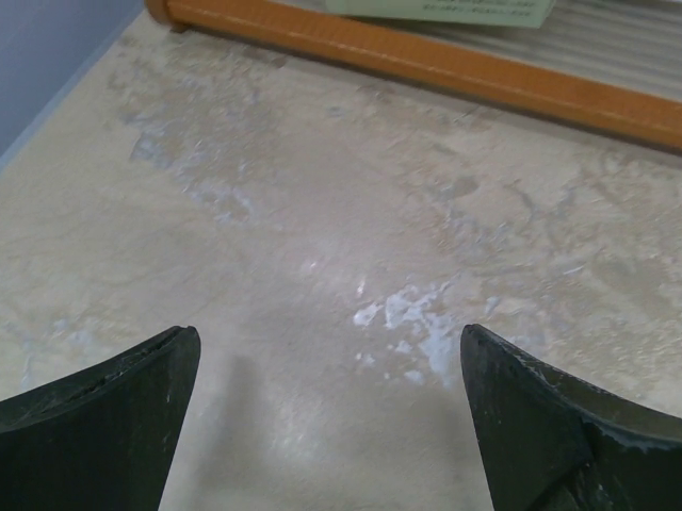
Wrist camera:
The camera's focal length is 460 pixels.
Question: Compared with point (x=67, y=345), is point (x=247, y=31) farther from the camera? (yes/no)
Answer: Yes

Question: How far is point (x=591, y=202) from me, looking through this camera? [centimetres] Answer in a sentence.
Answer: Measured from the camera, point (x=591, y=202) is 21.7 cm away.

Question: For my depth test, please say which of point (x=61, y=229) and point (x=522, y=356) is the farther object. Answer in a sentence.
Answer: For point (x=61, y=229) versus point (x=522, y=356), the deeper object is point (x=61, y=229).

Question: Guess how far point (x=382, y=122) is from the lens. [centimetres] Answer in a sentence.
Answer: The estimated depth of point (x=382, y=122) from the camera is 23.5 cm.

Question: What is the true 3D distance from point (x=382, y=122) to point (x=67, y=345)? [centimetres] Answer in a sentence.
Answer: The direct distance between point (x=382, y=122) and point (x=67, y=345) works out to 17.7 cm.

Question: Along the viewing direction, how far away is point (x=120, y=188)? [centimetres] Answer in a sentence.
Answer: Looking through the camera, point (x=120, y=188) is about 22.0 cm away.

